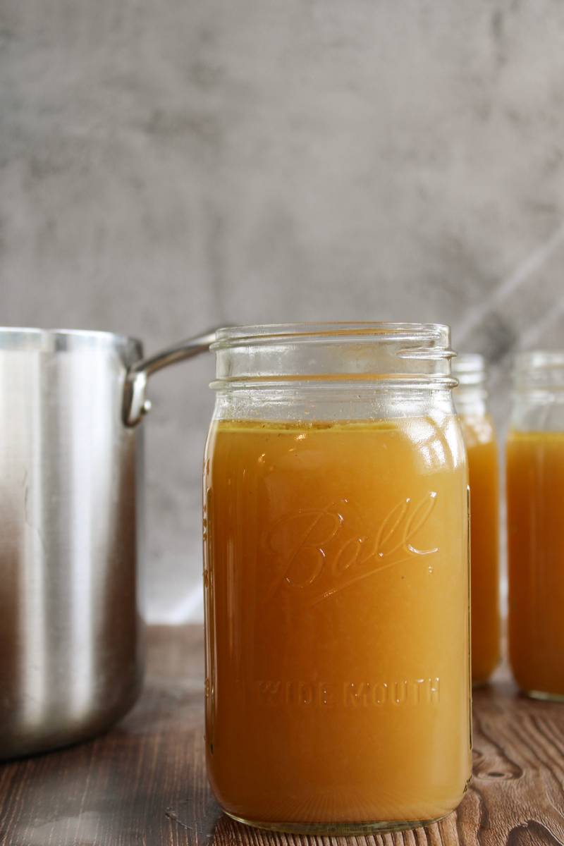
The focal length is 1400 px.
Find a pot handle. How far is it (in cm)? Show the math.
Location: (153, 365)
Endpoints: (123, 406), (214, 329)
Size in the image = √((214 − 123)² + (406 − 329)²) = 119 px
Actual size ≈ 5.0 cm
Depth = focal length × actual size ÷ size in the image = 1400 × 5.0 ÷ 119 = 58.8 cm
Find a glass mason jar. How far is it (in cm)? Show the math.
Location: (335, 577)
Endpoints: (335, 327), (339, 830)
Size in the image = √((339 − 335)² + (830 − 327)²) = 503 px
Actual size ≈ 17.1 cm
Depth = focal length × actual size ÷ size in the image = 1400 × 17.1 ÷ 503 = 47.6 cm
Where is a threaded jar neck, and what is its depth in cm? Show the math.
Location: (333, 354)
Endpoints: (216, 356), (453, 354)
Size in the image = √((453 − 216)² + (356 − 354)²) = 237 px
Actual size ≈ 8.2 cm
Depth = focal length × actual size ÷ size in the image = 1400 × 8.2 ÷ 237 = 48.4 cm
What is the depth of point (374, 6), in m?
0.758
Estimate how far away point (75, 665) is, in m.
0.557
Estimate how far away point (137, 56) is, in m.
0.757
